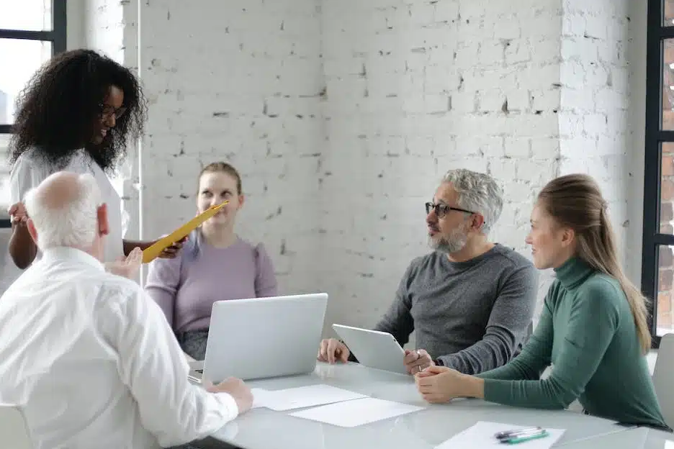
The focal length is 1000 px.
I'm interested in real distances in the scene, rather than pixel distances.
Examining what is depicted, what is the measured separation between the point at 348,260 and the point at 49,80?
1681 millimetres

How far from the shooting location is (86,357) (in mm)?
2023

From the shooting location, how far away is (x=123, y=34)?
151 inches

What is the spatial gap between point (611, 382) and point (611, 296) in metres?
0.23

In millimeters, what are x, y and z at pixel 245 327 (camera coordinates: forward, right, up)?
(2669, -246, -274)

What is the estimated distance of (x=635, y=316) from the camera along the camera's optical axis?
2.58m

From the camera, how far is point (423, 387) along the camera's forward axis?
8.22ft

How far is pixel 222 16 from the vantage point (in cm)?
406

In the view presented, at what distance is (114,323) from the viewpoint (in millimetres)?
2041

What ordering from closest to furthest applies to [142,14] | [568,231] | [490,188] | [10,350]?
1. [10,350]
2. [568,231]
3. [490,188]
4. [142,14]

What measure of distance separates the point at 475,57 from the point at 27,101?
5.43ft

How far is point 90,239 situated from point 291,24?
2.30 metres

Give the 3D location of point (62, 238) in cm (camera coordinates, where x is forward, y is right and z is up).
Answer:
(213, -59, -3)

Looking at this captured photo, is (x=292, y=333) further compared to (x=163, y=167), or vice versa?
(x=163, y=167)

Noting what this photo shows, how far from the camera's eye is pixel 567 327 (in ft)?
8.26

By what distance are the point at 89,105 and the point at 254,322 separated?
2.98ft

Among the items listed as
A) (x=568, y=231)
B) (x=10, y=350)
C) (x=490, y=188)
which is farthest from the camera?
(x=490, y=188)

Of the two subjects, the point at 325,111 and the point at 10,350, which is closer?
the point at 10,350

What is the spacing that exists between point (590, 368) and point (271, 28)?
7.44ft

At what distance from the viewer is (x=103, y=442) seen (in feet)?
6.73

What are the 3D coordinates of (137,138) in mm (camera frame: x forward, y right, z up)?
(3607, -720, 311)

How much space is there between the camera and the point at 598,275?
8.44 ft

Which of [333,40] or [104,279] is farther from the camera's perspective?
[333,40]
